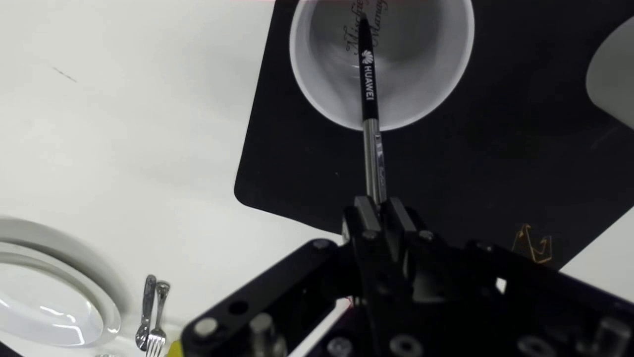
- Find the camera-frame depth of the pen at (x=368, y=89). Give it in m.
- 0.192 m
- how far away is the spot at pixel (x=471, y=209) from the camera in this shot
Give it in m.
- 0.371 m
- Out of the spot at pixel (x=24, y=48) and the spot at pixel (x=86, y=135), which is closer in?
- the spot at pixel (x=24, y=48)
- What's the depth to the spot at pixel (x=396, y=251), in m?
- 0.141 m
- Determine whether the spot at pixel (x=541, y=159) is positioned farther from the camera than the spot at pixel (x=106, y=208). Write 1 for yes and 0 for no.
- 0
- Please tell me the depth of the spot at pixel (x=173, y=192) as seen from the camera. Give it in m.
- 0.390 m
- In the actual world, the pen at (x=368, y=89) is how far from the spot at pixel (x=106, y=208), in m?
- 0.356 m
